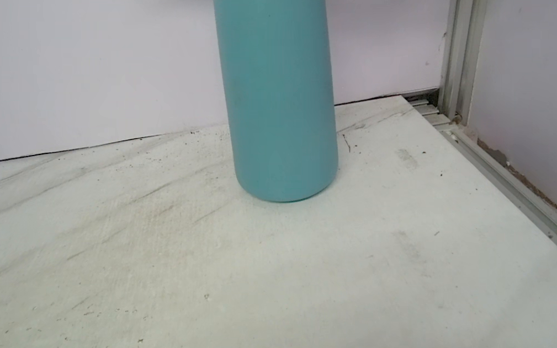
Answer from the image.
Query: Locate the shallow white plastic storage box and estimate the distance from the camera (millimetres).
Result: I can't see the shallow white plastic storage box here.
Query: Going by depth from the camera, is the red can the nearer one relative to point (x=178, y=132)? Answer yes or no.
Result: I'd need a view that shows the red can, and this one doesn't.
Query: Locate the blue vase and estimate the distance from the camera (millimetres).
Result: (x=270, y=45), 286mm
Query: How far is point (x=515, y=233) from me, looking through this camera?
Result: I'd estimate 285mm.
